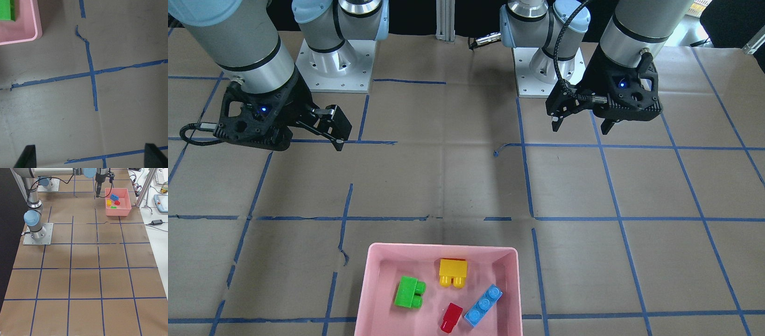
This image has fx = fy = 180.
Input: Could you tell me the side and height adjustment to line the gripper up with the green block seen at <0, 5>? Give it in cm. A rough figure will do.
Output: The offset is 18 cm to the left and 20 cm up.
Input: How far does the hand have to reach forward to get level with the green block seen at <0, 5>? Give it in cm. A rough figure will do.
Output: 25 cm ahead.
